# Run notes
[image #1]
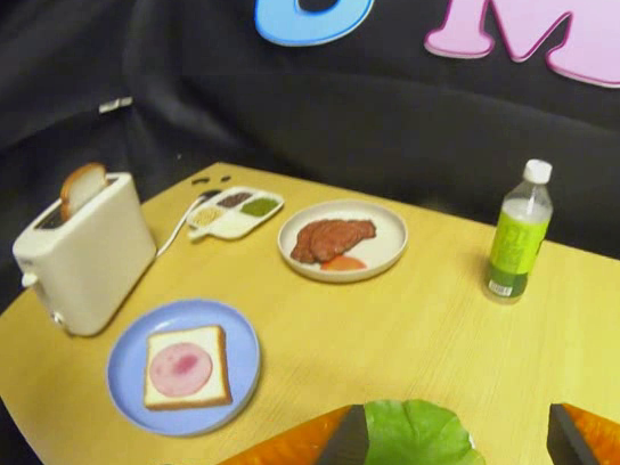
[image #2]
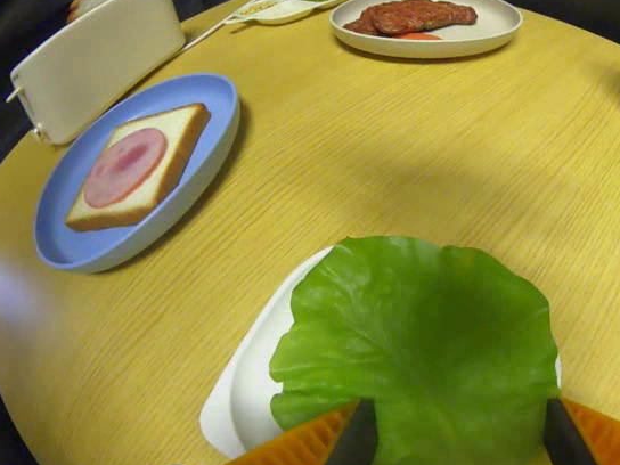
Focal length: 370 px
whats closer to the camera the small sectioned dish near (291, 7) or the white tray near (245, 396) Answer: the white tray
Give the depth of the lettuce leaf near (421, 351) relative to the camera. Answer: 140 millimeters
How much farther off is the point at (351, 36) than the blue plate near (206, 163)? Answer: 76 millimeters
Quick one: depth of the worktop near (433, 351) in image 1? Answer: 389 millimeters
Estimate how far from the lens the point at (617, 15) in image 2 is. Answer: 296 millimeters
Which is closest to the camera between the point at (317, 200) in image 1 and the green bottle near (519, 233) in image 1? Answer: the green bottle near (519, 233) in image 1
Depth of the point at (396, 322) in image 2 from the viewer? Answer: 150 millimeters
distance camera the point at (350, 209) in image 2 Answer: 218 millimeters
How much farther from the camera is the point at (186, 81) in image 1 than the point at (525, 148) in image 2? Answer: 727 millimeters
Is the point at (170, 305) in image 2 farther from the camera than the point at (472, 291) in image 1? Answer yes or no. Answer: no
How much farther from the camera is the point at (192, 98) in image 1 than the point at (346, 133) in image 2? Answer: 712 millimeters
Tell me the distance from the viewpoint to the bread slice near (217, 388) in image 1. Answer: 349 millimeters
